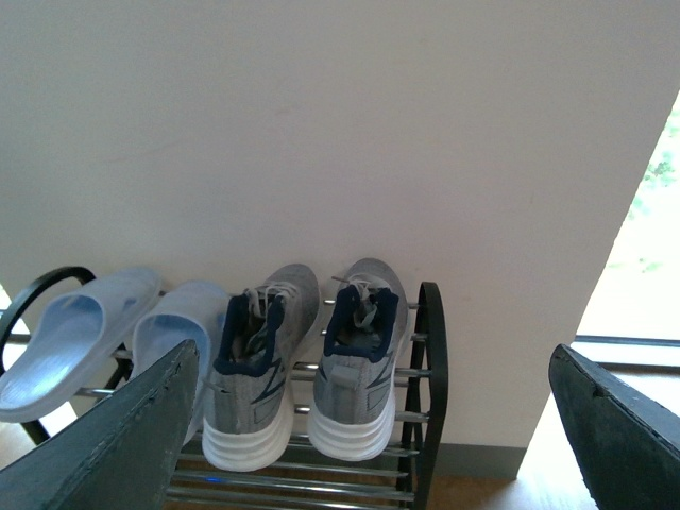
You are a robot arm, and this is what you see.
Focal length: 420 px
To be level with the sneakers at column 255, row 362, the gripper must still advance 21 cm.
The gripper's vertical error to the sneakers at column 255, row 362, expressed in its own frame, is 20 cm down.
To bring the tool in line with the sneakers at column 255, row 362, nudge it left.
